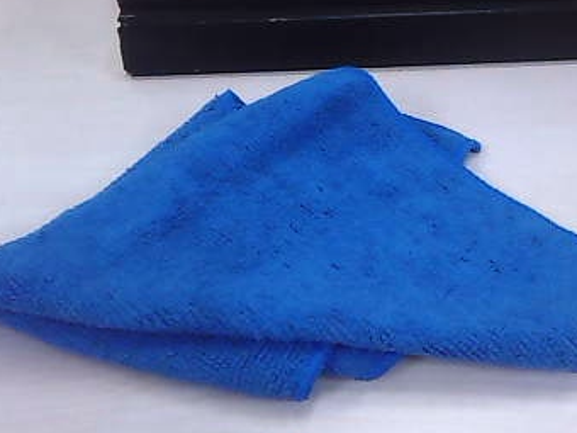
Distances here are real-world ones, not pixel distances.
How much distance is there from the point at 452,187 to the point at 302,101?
0.07m

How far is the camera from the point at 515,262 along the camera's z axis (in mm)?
265

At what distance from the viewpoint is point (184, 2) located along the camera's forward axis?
1.183ft

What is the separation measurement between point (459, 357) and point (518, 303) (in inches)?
1.10

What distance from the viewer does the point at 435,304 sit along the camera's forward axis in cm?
24.8

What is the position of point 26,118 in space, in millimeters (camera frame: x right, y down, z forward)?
(-118, -45, 356)

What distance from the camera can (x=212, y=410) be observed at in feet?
0.79

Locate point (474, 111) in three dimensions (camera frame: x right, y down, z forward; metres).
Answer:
(0.086, -0.048, 0.348)

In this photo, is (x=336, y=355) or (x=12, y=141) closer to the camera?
(x=336, y=355)

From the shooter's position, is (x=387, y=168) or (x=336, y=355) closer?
(x=336, y=355)

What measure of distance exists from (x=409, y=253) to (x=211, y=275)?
6.9 cm

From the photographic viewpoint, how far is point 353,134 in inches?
12.16

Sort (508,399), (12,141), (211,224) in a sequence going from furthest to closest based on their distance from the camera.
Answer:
(12,141) > (211,224) > (508,399)

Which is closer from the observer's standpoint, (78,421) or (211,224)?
(78,421)

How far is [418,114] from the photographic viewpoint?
0.35 m

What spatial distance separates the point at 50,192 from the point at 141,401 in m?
0.11

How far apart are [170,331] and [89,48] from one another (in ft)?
0.68

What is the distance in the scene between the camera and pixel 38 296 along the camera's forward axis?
0.804 ft

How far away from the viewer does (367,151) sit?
30.6 centimetres

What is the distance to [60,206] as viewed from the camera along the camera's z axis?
1.020 feet

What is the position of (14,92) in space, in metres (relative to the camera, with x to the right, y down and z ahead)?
(-0.129, -0.059, 0.373)

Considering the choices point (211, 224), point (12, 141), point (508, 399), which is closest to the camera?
point (508, 399)
